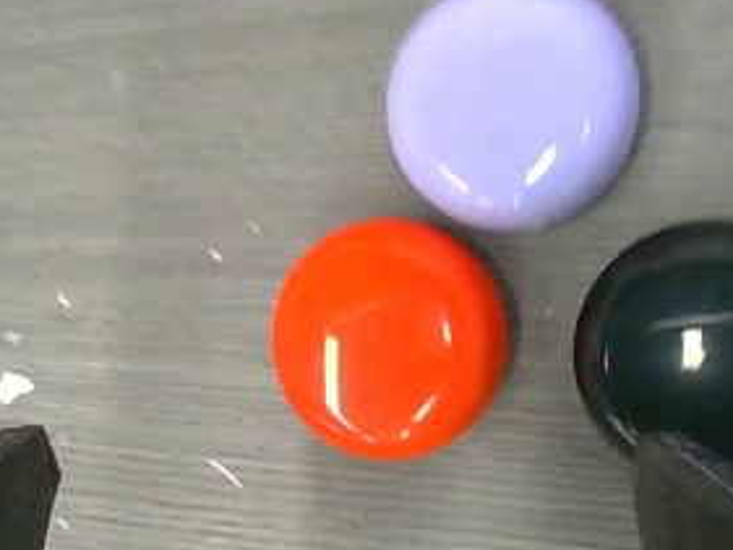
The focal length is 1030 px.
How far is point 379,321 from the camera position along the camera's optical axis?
0.198 metres

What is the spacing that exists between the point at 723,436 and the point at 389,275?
0.068m

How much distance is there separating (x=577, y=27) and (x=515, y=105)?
0.018 m

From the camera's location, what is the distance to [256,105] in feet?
0.773

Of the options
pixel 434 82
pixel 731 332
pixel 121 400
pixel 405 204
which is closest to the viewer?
pixel 731 332

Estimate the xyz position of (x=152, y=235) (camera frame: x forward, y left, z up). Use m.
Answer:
(0.245, 0.051, 0.009)

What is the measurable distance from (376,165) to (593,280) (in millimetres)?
53

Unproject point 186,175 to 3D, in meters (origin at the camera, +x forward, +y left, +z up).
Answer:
(0.242, 0.042, 0.023)

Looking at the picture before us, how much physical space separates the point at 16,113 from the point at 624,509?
176mm

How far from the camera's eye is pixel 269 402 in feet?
0.757

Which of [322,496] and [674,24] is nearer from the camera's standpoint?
[674,24]

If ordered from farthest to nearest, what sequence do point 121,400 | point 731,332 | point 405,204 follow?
point 121,400 > point 405,204 > point 731,332

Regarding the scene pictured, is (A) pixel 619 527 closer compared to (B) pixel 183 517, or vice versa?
(A) pixel 619 527

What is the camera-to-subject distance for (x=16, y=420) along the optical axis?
0.845 feet

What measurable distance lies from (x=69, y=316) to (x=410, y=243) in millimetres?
99

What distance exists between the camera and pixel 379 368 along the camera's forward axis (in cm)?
19.7

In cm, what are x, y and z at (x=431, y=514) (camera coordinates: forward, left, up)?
(21.5, -1.4, -5.1)

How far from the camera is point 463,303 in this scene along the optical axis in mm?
194

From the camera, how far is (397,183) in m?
0.222

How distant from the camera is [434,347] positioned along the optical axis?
0.194m

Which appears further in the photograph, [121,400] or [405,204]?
[121,400]

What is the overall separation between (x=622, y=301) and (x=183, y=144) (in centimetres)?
11.2

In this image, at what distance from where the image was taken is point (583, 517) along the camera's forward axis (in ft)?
0.667
